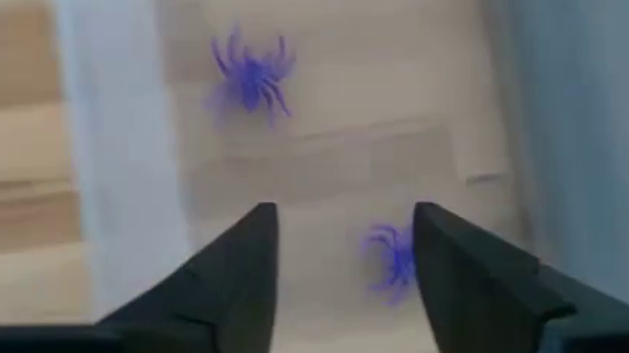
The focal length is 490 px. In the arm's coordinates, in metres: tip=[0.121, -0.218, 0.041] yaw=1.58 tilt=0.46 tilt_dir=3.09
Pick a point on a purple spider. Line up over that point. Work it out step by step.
Purple spider: pixel (385, 236)
Going straight down, the gripper lands at: (336, 211)
Offset right in the picture ≈ 0.015 m
Offset up in the picture ≈ -0.008 m
Picture right, in the arm's axes = (cos(yaw), sin(yaw)) = (cos(1.58), sin(1.58)) = (-0.009, 1.000)
Picture up, in the arm's axes = (-sin(yaw), cos(yaw)) = (-1.000, -0.009)
Move = offset right · picture right + offset up · picture up = 0.015 · (-0.009, 1.000) + (-0.008) · (-1.000, -0.009) = (0.008, 0.015) m
Goal = tip + move = (0.121, -0.218) + (0.008, 0.015) = (0.129, -0.203) m
Length of the move = √(0.008² + 0.015²) = 0.017 m
Lined up to begin with (within 0.02 m)? 0.017 < 0.02, so yes
